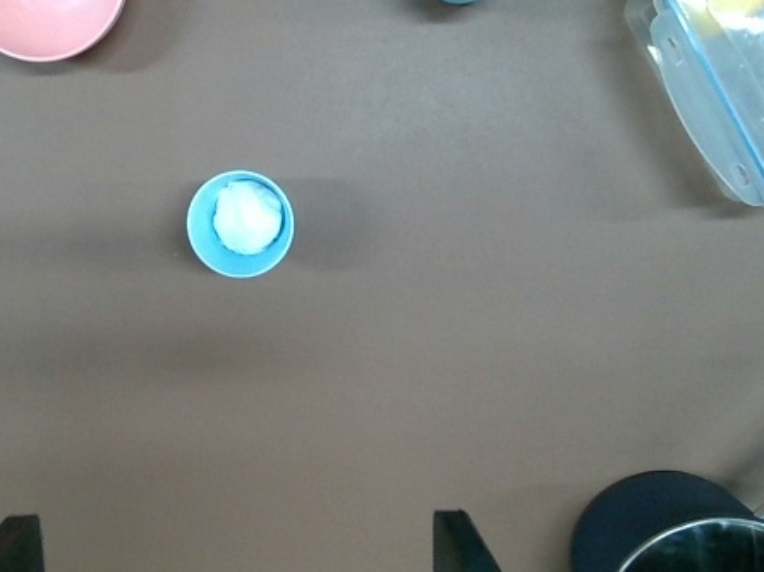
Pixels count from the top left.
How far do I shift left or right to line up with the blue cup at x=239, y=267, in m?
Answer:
Left: 0.021 m
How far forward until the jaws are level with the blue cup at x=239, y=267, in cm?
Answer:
Approx. 37.6 cm
